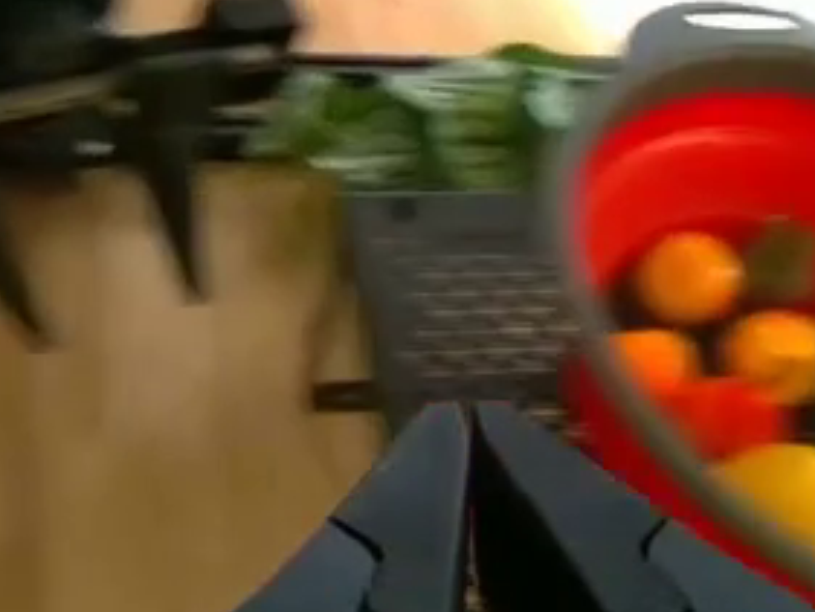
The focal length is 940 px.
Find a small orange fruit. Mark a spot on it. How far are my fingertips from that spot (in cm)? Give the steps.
Where the fingertips would meet: pixel (480, 433), depth ≈ 10.9 cm
Small orange fruit: pixel (691, 274), depth ≈ 30.9 cm
Forward = object depth − fingertip depth = 30.9 − 10.9 = 20.0 cm
Right of the fingertips ≈ 8.9 cm
Down from the fingertips ≈ -1.8 cm
Straight-line distance = √(forward² + right² + down²) = √(20.0² + 8.9² + (-1.8)²) = 22.0 cm
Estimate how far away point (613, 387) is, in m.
0.21
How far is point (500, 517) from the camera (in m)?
0.09
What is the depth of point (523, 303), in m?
0.33
